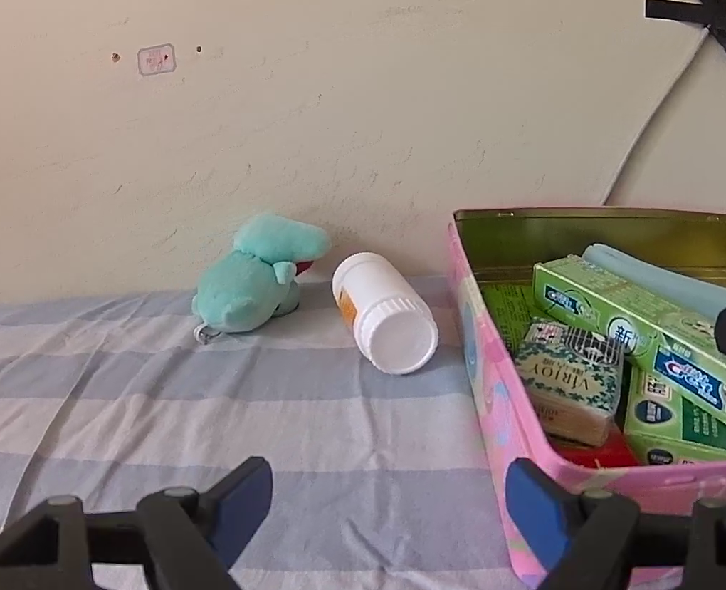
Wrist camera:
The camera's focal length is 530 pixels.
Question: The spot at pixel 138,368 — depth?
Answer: 36.3 cm.

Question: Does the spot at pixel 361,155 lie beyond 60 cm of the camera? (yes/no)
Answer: No.

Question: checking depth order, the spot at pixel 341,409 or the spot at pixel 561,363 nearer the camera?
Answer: The spot at pixel 561,363.

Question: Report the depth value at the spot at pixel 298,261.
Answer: 40.4 cm.

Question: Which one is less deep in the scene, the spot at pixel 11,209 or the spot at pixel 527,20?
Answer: The spot at pixel 527,20.

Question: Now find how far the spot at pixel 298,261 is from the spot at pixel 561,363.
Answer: 22.2 cm.

